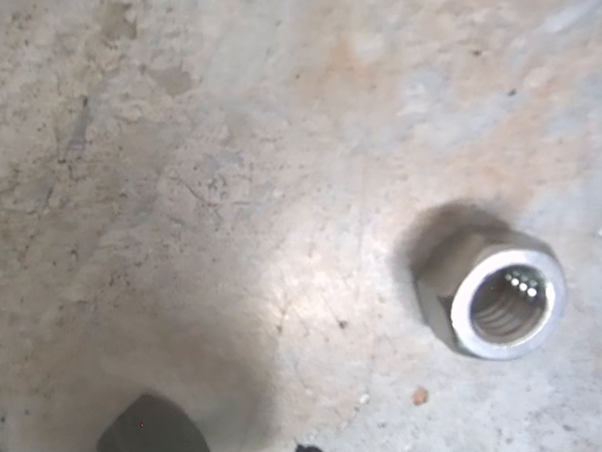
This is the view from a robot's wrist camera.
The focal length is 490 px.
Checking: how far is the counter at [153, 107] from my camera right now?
About 8.4 centimetres.
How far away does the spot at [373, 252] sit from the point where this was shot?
About 10.8 centimetres.
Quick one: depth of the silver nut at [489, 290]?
About 11.0 centimetres.
